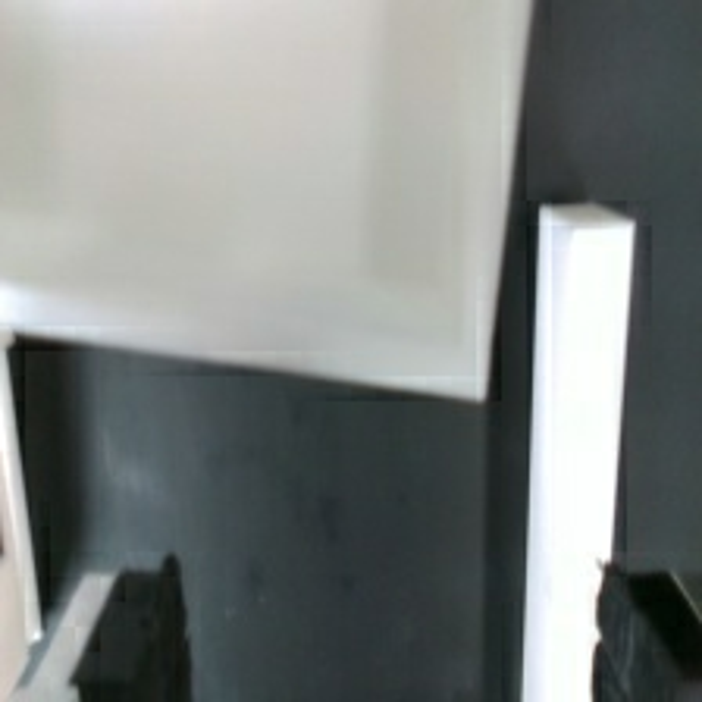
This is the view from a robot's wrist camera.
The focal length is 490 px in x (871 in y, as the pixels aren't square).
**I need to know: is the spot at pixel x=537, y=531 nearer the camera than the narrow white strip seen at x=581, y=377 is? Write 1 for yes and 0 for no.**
0

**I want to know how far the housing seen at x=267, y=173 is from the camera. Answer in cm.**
The camera sees the housing seen at x=267, y=173 at a depth of 19.2 cm.

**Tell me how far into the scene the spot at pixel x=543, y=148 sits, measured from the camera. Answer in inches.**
Along the camera's viewing axis, the spot at pixel x=543, y=148 is 7.6 in out.

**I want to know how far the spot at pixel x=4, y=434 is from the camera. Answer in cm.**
The estimated depth of the spot at pixel x=4, y=434 from the camera is 19.9 cm.

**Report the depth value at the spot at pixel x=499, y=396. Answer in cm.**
The z-distance from the camera to the spot at pixel x=499, y=396 is 20.9 cm.

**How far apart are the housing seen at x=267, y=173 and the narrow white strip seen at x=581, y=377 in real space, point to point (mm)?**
The estimated distance from the narrow white strip seen at x=581, y=377 to the housing seen at x=267, y=173 is 124 mm.

